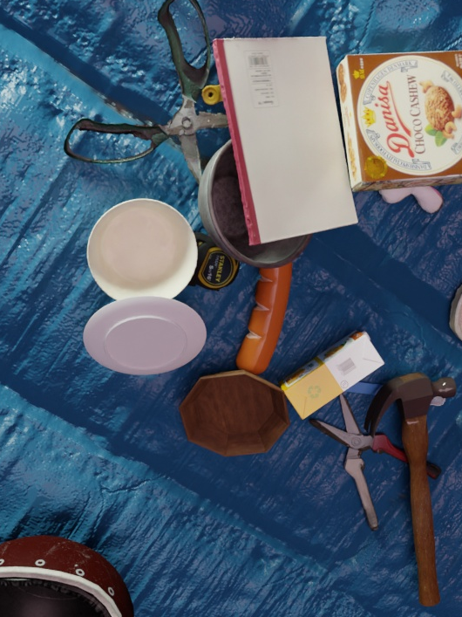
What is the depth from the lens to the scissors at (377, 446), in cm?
102.1
